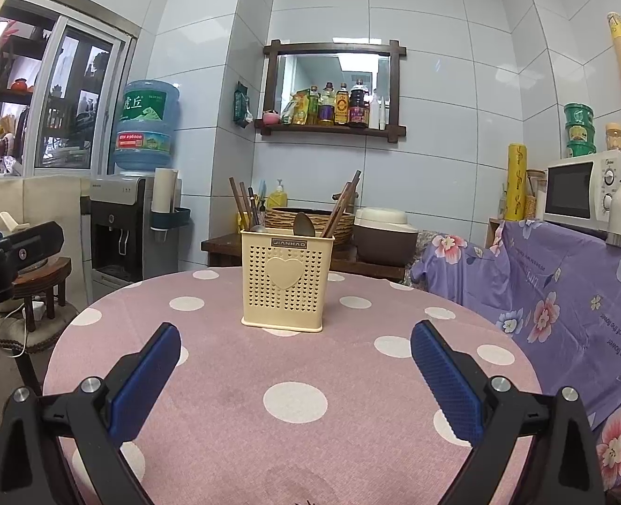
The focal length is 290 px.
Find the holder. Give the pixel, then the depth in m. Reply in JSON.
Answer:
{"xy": [283, 279], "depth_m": 0.434}

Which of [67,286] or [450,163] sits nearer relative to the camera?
[67,286]

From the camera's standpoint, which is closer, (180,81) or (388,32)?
(180,81)

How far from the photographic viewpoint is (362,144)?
1348mm

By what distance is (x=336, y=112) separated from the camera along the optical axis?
1268 mm

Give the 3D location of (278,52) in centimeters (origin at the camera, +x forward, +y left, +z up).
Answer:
(130.7, 16.5, 109.8)

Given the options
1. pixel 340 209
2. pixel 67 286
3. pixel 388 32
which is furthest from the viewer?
pixel 388 32

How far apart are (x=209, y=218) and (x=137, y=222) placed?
0.315 meters

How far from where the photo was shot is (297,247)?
42.3cm

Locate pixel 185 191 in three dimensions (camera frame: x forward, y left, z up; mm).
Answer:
(1152, 541, 264)

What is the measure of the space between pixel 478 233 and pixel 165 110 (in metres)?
1.565

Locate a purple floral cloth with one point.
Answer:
(577, 304)

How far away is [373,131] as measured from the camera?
1.247m

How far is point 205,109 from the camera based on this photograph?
106.8cm

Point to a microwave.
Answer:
(585, 195)

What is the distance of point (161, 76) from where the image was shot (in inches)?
42.61

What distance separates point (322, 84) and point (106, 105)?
1.097m

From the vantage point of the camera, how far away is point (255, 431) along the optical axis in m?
0.228

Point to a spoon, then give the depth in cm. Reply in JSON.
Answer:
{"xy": [303, 225], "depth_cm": 47.1}

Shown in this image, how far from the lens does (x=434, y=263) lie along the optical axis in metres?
0.910

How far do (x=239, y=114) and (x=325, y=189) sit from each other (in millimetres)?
563
